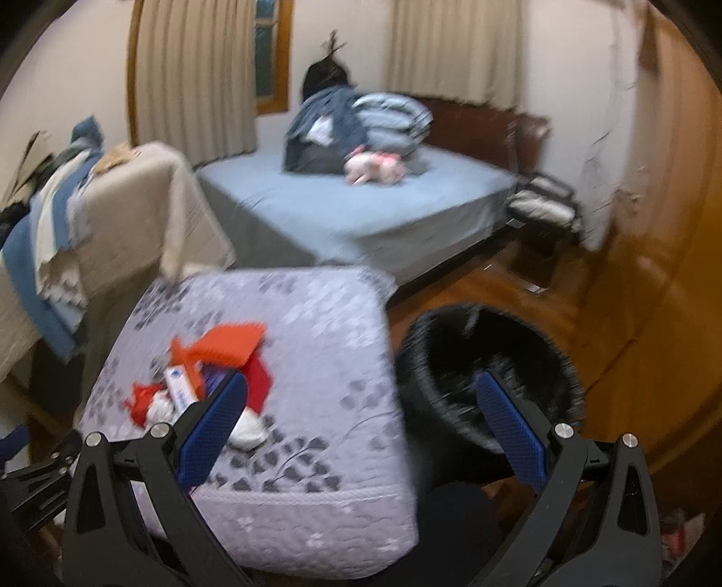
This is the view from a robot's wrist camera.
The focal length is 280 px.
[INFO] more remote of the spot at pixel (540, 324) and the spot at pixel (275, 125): The spot at pixel (275, 125).
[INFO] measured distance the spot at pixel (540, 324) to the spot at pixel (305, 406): 1.3 metres.
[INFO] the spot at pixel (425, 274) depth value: 1.3 metres.
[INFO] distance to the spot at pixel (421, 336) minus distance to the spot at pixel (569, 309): -0.9 metres.
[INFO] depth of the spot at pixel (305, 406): 0.4 metres.
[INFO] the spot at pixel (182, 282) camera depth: 0.6 metres.
